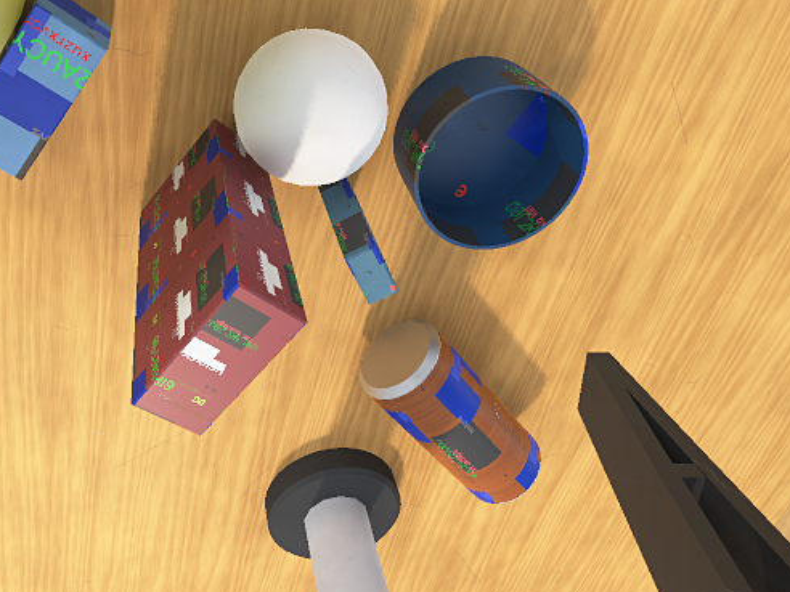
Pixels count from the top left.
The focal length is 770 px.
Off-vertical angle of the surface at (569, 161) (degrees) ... 1 deg
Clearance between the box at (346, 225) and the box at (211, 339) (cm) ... 2.4 cm
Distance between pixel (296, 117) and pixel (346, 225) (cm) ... 5.2 cm
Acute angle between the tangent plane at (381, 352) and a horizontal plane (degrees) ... 90 deg
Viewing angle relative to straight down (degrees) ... 38 deg
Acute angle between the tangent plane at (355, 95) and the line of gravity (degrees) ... 52 deg
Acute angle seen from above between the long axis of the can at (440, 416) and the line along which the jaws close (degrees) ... 54 deg
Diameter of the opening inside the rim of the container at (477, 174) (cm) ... 8.0 cm
